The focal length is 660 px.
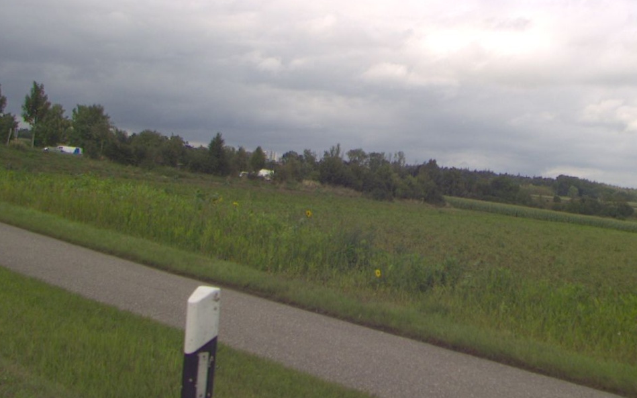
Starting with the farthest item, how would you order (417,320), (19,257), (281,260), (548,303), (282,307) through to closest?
(281,260), (19,257), (548,303), (282,307), (417,320)

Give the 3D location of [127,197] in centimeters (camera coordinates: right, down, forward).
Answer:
(-438, -3, 1601)

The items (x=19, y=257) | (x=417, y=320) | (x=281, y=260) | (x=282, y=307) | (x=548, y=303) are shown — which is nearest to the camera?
(x=417, y=320)

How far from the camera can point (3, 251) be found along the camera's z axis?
1100cm

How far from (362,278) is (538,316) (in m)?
2.96

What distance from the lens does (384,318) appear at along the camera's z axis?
8650 mm

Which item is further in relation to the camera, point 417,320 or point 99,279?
point 99,279

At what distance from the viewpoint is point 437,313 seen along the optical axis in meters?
9.05

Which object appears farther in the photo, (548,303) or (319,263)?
(319,263)

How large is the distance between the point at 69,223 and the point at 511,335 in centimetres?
1002

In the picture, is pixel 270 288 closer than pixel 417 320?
No

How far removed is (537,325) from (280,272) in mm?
4399

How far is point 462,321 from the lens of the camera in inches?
354

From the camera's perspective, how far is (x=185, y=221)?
45.7 ft

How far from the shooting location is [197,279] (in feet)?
34.9

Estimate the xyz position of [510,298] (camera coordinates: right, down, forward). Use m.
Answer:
(2.91, 1.45, 9.77)

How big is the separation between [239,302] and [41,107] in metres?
75.2

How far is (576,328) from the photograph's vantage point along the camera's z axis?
343 inches

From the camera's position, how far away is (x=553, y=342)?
26.9 ft

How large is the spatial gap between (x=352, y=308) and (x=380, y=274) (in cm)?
186

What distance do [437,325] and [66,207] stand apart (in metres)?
10.8

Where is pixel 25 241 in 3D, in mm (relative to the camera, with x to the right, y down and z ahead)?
(-5122, 740, 12388)

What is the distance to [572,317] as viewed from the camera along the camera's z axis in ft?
30.7
